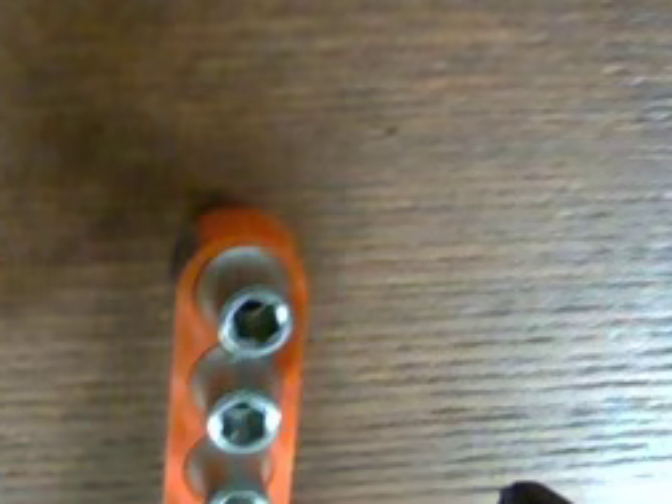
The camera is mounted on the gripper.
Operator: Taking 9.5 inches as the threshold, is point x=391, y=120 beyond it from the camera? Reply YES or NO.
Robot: NO
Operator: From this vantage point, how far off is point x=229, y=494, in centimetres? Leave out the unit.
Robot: 10.3
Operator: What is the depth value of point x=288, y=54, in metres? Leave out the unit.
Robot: 0.106
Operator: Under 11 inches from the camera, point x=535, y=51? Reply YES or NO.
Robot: YES
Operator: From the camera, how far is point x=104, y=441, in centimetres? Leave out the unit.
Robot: 12.0
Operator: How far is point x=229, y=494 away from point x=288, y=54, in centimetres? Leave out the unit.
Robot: 5.4
